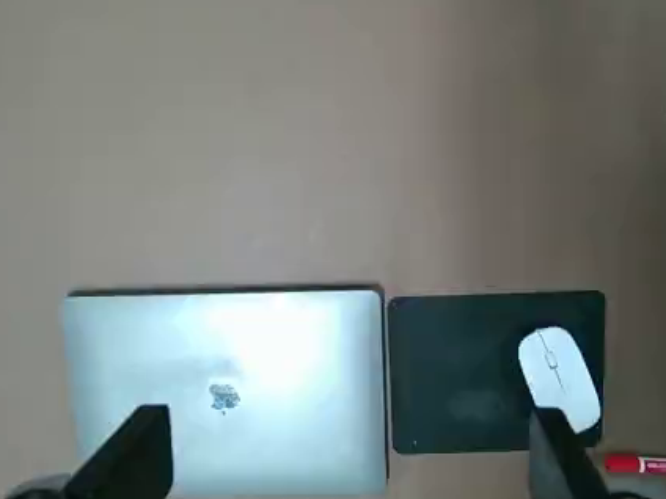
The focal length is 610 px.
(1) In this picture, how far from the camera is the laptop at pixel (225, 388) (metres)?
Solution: The camera is separated from the laptop at pixel (225, 388) by 0.609 metres.
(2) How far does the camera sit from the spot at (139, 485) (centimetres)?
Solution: The spot at (139, 485) sits 13.0 centimetres from the camera.
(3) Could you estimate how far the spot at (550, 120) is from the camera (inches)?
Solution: Along the camera's viewing axis, the spot at (550, 120) is 21.1 inches out.
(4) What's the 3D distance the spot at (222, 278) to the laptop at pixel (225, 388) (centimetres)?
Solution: In the real scene, the spot at (222, 278) and the laptop at pixel (225, 388) are separated by 10.8 centimetres, point to point.
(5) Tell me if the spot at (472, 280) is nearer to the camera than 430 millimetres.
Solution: No
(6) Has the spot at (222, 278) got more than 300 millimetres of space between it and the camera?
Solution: Yes
